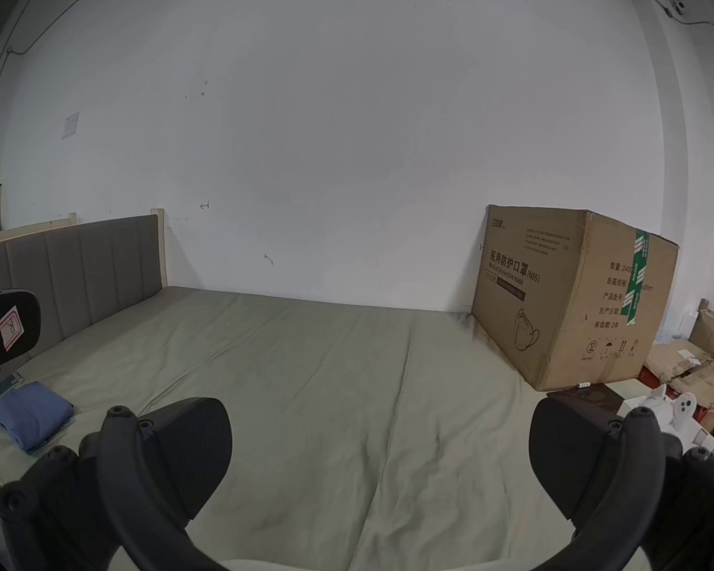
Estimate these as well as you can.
the surface at (306, 455) or the surface at (353, 242) farther away ... The surface at (353, 242)
distance from camera to the surface at (554, 195) ... 978 mm
direct distance the surface at (554, 195)–the surface at (334, 286) ... 1102 mm
